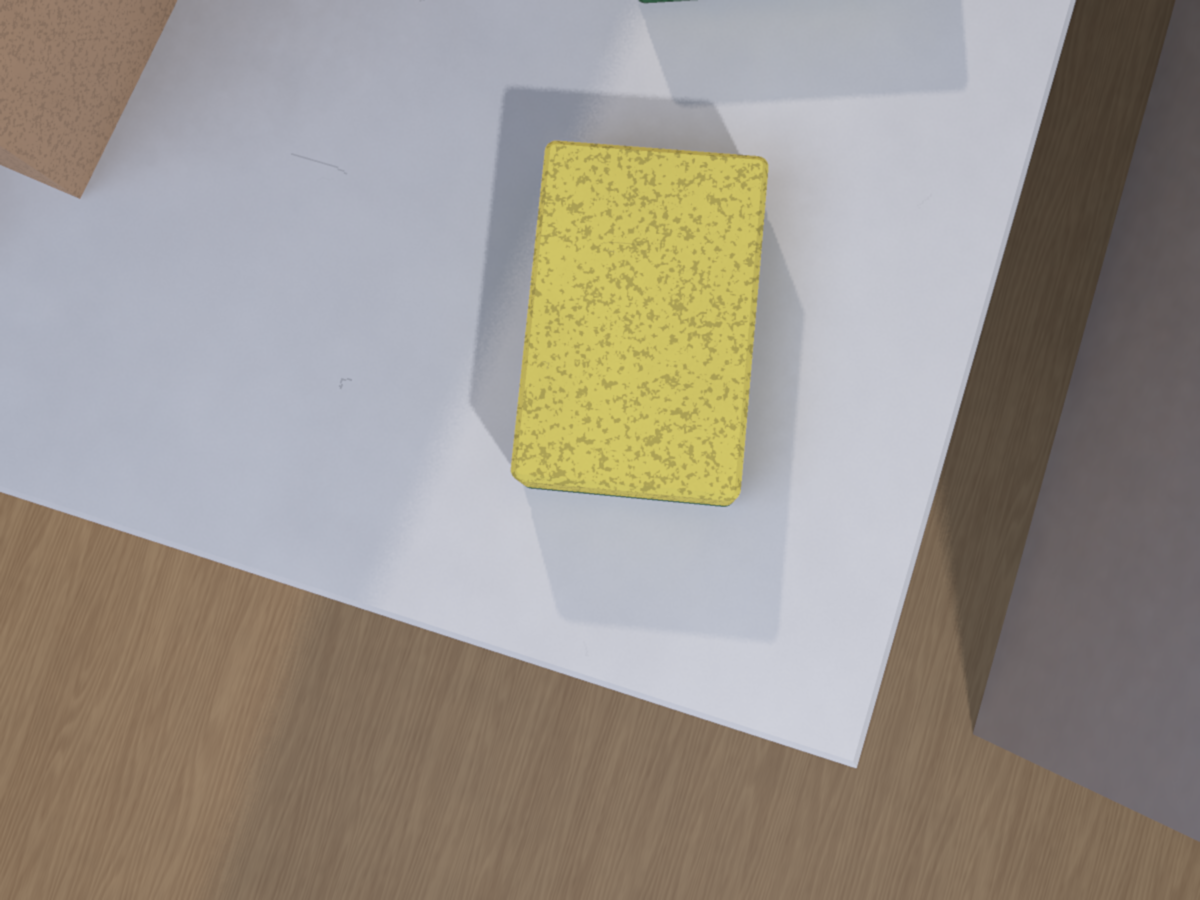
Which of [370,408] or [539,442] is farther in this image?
[370,408]

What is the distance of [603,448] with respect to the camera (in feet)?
1.181

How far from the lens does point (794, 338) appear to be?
0.393 metres

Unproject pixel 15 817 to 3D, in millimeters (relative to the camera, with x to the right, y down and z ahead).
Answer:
(-593, 373, 1195)

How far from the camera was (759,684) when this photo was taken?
0.381 metres

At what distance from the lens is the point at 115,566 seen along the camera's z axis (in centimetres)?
121.9

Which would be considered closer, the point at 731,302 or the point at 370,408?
the point at 731,302

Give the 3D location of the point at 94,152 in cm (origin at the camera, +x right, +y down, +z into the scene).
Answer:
(-17.5, -10.3, 40.8)

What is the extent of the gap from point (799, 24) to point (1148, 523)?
0.622 m

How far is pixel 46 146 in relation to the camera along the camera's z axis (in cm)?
38.2

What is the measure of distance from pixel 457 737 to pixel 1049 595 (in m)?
0.582

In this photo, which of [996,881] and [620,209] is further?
[996,881]

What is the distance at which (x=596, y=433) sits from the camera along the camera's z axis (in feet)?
1.183

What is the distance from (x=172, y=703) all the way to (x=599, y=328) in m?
0.988

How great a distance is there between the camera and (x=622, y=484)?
0.359 metres

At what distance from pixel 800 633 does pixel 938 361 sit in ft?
0.330

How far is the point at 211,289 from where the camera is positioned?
1.329ft
